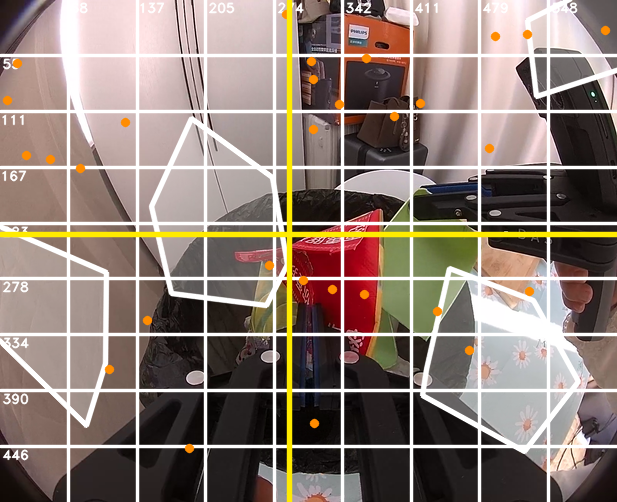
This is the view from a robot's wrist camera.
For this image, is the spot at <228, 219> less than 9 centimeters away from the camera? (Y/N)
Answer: N
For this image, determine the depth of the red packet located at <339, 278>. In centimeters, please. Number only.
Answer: 10.9
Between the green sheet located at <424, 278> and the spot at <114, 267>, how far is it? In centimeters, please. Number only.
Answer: 86.7
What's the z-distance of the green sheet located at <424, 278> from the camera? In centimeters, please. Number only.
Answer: 15.6
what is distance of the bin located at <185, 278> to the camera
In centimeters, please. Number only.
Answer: 17.5
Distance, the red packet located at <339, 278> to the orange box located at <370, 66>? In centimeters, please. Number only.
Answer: 106.3
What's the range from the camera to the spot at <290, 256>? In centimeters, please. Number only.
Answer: 13.0
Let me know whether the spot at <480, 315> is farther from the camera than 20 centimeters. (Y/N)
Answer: Y
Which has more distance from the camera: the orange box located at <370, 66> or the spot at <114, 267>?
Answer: orange box located at <370, 66>
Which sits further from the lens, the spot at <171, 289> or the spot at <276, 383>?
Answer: spot at <171, 289>
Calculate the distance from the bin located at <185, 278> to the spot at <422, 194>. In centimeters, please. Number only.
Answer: 19.1
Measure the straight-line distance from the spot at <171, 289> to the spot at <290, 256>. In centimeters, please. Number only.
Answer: 10.2
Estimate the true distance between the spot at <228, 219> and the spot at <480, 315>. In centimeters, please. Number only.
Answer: 41.2
